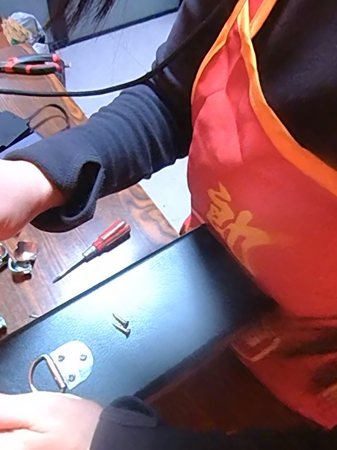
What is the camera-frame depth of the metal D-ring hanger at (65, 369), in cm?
25.0
